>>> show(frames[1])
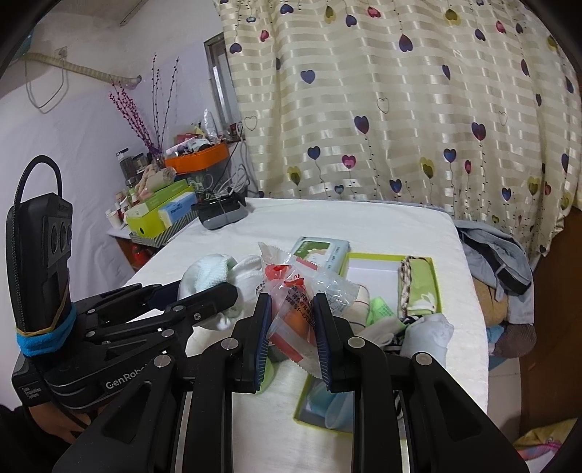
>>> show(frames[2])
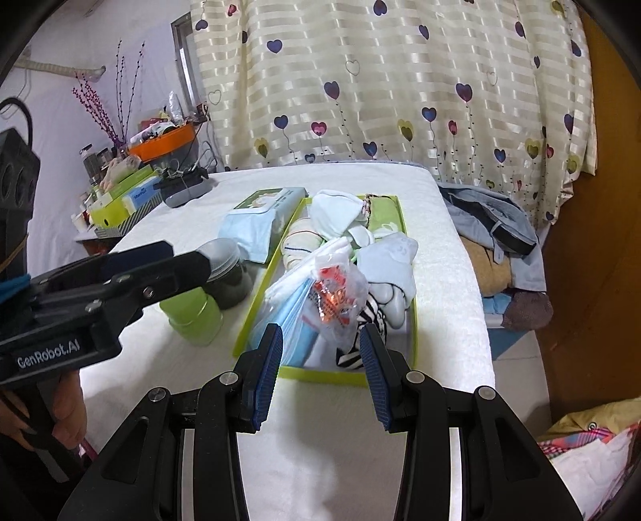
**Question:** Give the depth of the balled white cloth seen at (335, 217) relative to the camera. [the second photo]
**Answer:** 26.1 centimetres

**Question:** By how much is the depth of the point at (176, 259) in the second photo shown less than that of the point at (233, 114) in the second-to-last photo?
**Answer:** 80.0 centimetres

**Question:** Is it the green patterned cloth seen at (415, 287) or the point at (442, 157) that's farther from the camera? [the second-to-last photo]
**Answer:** the point at (442, 157)

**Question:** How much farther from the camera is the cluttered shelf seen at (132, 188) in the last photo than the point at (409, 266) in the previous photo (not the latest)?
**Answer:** 29.3 centimetres

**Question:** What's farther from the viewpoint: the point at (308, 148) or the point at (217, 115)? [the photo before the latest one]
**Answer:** the point at (217, 115)

